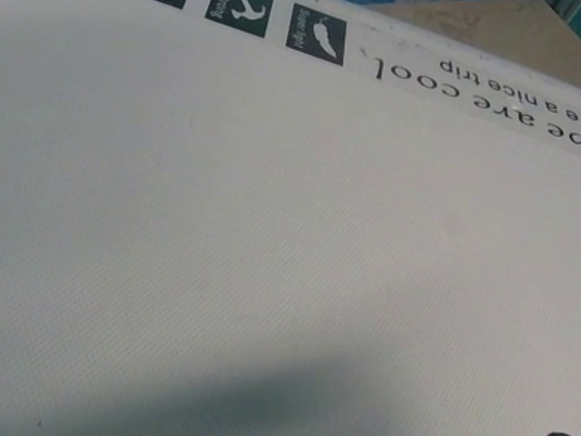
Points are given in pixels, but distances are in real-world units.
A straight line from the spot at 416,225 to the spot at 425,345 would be 0.036 m long.
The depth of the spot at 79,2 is 0.169 m.
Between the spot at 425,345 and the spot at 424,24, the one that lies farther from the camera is the spot at 424,24.
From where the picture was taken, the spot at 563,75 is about 0.678 m away.
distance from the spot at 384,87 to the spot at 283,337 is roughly 0.099 m
